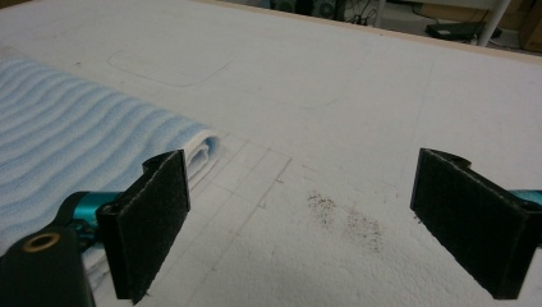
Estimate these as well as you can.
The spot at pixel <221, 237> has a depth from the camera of 16 centimetres.
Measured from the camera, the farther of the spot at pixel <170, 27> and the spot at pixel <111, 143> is the spot at pixel <170, 27>.
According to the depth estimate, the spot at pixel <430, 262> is 15 centimetres from the camera.
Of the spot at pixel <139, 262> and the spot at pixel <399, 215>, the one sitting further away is the spot at pixel <399, 215>.
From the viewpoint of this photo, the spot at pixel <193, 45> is 36 centimetres away.
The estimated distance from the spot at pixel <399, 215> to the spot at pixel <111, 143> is 22 centimetres.
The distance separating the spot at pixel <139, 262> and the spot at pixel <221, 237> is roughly 10 centimetres.
